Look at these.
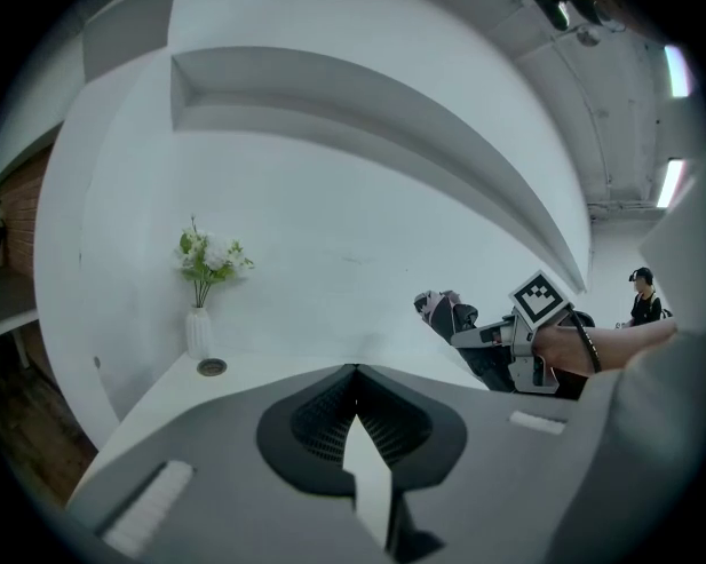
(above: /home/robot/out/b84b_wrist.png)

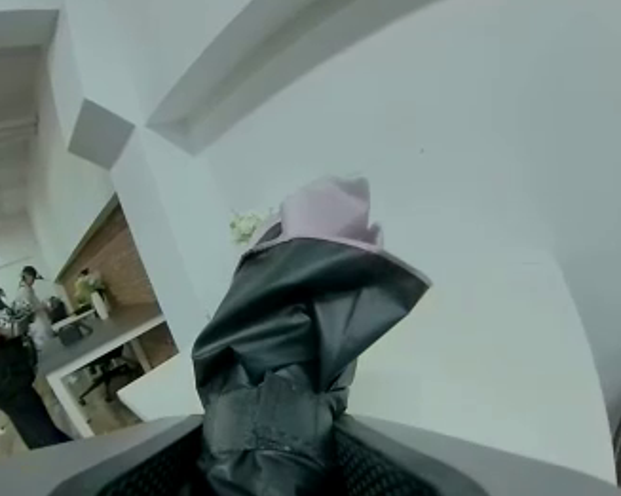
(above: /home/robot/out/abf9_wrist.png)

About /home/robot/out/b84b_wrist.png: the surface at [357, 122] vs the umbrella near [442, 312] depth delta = 2.7in
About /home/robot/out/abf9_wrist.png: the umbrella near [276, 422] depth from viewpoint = 3.2in
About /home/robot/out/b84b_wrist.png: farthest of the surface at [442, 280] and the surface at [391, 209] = the surface at [442, 280]
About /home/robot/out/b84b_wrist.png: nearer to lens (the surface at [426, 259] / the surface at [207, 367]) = the surface at [207, 367]
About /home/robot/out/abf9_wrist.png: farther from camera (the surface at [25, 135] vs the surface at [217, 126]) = the surface at [25, 135]
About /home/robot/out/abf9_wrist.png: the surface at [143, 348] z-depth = 86.5in
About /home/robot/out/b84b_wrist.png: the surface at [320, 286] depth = 17.0in
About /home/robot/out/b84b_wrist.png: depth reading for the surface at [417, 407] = 2.4in
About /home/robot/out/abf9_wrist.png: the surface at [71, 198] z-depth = 71.5in
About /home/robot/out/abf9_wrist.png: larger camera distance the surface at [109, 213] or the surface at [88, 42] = the surface at [109, 213]
